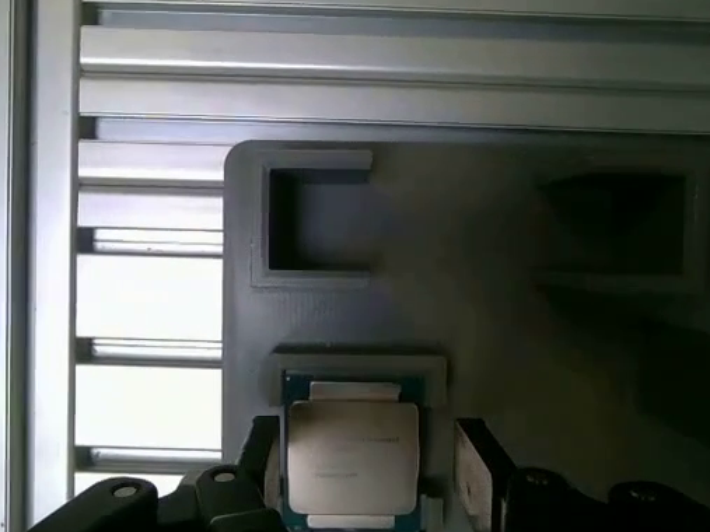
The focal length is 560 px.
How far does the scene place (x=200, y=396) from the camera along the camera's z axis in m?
0.196

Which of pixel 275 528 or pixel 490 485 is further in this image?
pixel 490 485

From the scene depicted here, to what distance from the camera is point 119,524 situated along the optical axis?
0.088 meters

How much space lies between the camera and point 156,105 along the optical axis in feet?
0.629

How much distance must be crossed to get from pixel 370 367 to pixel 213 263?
66mm

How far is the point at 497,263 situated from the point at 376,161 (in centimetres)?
5.5

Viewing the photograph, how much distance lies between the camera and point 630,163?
0.518 feet

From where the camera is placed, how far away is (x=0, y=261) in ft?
0.621

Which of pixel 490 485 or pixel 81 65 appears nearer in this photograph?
pixel 490 485

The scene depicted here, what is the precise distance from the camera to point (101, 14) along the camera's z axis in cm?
19.1

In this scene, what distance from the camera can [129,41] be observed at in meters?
0.190

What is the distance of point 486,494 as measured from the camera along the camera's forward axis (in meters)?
0.122

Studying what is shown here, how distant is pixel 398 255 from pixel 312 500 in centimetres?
8.6

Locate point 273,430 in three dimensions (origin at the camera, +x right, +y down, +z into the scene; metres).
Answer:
(-0.021, 0.043, 0.144)

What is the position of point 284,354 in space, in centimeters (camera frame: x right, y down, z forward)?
(-2.3, 3.0, 18.3)

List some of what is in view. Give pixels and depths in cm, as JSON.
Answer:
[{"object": "cpu", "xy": [352, 457], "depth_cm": 17.8}]

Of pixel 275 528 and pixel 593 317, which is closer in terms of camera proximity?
pixel 275 528

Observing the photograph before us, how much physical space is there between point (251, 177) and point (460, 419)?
4.01 inches
